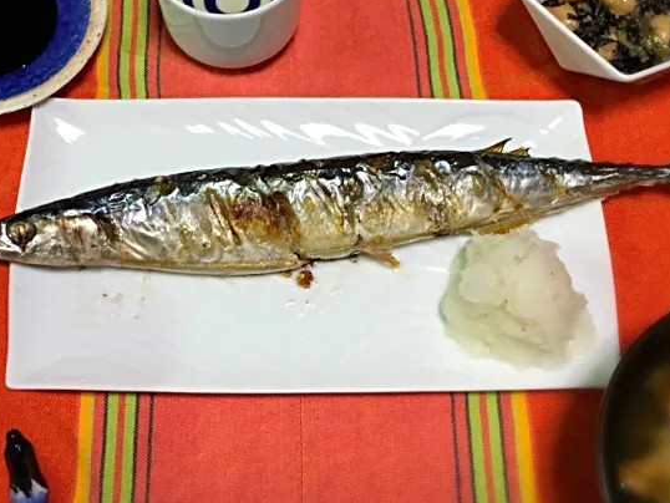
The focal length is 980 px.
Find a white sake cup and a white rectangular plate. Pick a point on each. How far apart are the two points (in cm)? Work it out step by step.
White sake cup: pixel (235, 26), depth ≈ 37.0 cm
White rectangular plate: pixel (275, 309), depth ≈ 35.1 cm
Difference across the image ≈ 10.5 cm
Depth difference = 37.0 - 35.1 = 1.9 cm
Straight-line distance = √(difference across the image² + depth difference²) = √(10.5² + 1.9²) = 10.7 cm
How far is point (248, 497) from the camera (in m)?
0.34
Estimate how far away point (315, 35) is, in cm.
41.3
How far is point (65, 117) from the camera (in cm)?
37.9
